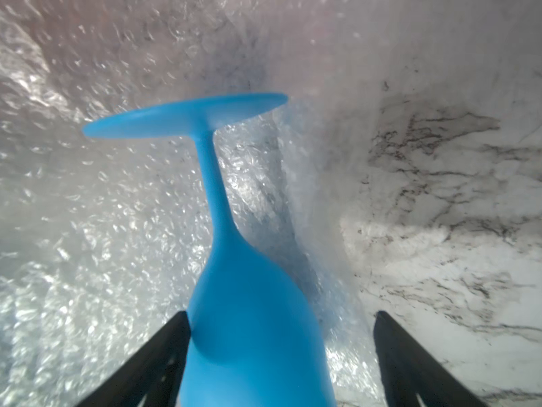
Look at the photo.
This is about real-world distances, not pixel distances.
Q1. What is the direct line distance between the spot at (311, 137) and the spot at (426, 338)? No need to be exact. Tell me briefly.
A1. 6 inches

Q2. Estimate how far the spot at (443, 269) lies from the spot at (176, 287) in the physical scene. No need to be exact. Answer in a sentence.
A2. It's about 7 inches.

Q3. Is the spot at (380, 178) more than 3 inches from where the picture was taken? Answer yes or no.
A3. Yes.

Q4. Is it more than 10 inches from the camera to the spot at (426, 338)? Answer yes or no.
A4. No.

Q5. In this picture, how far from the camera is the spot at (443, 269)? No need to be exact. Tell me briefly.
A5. About 5 inches.

